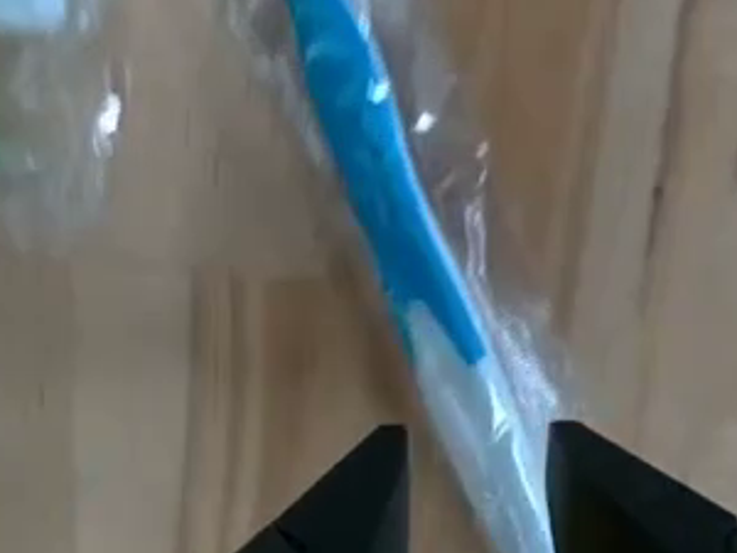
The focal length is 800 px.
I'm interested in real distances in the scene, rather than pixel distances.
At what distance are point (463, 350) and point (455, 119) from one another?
0.034 metres

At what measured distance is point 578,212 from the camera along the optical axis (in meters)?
0.123

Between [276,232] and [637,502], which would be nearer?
[637,502]

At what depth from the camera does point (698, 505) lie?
7.5cm

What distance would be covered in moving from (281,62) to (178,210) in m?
0.026

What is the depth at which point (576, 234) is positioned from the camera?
0.124m

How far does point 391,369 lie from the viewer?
0.125 meters

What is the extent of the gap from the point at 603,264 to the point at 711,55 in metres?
0.036

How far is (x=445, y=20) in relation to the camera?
0.382 ft

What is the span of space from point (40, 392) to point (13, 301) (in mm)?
14

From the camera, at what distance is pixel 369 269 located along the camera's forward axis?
12.2 cm

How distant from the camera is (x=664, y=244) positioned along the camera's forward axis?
125mm

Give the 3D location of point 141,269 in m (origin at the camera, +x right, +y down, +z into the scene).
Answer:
(-0.033, -0.001, 0.119)

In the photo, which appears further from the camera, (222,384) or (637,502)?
(222,384)

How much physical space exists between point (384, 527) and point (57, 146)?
0.236 feet

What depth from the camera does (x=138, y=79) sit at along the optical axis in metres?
0.114

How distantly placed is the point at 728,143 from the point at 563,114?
2.7 centimetres

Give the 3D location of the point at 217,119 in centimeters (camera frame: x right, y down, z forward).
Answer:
(-2.1, -2.2, 11.6)

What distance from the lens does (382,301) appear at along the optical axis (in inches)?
4.83

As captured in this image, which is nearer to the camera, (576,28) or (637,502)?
(637,502)

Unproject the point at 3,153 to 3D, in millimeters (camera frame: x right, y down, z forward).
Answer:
(-49, -17, 112)
